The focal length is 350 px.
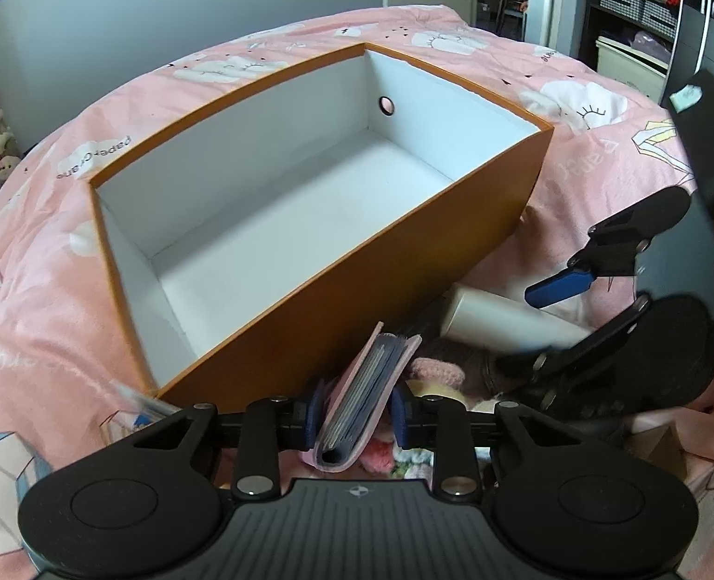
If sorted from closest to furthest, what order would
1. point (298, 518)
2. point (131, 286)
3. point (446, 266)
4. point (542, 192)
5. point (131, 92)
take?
point (298, 518) → point (131, 286) → point (446, 266) → point (542, 192) → point (131, 92)

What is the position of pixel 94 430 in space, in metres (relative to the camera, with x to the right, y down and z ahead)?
(-0.168, 0.087, 0.160)

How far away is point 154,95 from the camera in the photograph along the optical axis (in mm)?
525

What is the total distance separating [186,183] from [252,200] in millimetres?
75

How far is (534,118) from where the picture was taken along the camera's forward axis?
8.37 inches

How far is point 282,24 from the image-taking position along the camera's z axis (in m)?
1.51

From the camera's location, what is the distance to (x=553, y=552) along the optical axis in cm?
3.6

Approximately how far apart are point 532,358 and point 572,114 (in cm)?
39.4

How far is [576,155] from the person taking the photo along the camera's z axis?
0.26 metres

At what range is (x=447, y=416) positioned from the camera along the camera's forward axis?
90 mm

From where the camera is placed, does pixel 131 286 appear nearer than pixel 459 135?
Yes

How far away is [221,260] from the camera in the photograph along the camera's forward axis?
301 mm

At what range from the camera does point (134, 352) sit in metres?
0.13

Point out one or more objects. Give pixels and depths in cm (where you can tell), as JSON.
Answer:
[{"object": "pink card wallet", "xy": [362, 403], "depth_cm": 13.3}, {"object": "pink printed bedsheet", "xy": [40, 279]}]

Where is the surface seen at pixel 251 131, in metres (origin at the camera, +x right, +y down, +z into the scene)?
(-0.098, -0.147, 0.287)

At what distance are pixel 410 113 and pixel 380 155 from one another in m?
0.06

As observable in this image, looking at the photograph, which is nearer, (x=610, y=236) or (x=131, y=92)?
(x=610, y=236)

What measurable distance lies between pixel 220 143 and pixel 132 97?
0.51 metres
